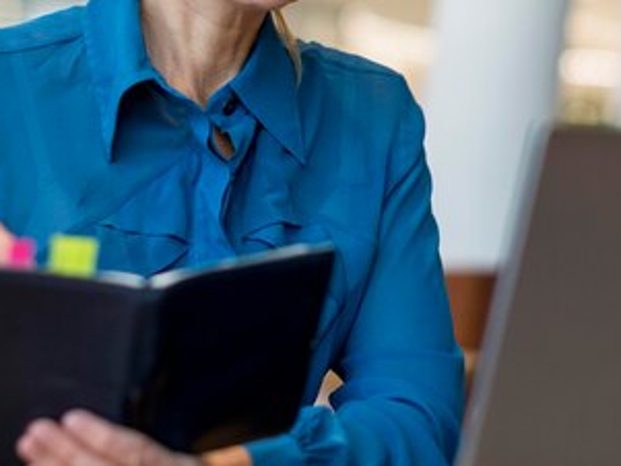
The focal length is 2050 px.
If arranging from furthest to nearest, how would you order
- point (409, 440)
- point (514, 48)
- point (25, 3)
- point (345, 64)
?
1. point (25, 3)
2. point (514, 48)
3. point (345, 64)
4. point (409, 440)

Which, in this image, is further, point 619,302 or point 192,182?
point 192,182

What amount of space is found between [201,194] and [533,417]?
1.84 ft

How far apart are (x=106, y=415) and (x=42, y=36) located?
51cm

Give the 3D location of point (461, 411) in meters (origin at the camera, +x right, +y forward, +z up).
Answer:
(0.11, 1.50, -0.13)

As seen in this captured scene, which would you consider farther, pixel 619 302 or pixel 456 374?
pixel 456 374

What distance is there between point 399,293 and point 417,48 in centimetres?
1862

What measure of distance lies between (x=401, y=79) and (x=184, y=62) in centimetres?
23

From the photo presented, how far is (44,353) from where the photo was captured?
3.30 feet

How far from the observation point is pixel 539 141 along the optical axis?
894 mm

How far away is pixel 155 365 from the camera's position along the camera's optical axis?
1015 mm

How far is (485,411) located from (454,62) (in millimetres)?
6051

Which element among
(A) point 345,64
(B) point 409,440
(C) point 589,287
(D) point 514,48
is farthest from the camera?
(D) point 514,48

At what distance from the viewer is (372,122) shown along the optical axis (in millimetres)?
1618

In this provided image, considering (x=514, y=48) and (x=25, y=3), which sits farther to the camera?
(x=25, y=3)

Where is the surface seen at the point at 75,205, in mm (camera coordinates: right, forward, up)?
(-164, 1427, 19)

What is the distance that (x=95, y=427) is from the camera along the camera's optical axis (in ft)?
3.40

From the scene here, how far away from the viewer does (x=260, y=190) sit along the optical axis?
59.4 inches

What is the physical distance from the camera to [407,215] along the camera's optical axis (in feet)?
5.25

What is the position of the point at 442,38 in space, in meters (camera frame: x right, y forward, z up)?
(0.45, 7.00, 0.66)

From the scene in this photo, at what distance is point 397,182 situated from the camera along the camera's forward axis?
5.27ft

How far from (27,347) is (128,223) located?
446 mm

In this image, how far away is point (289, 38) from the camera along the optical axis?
1.62m
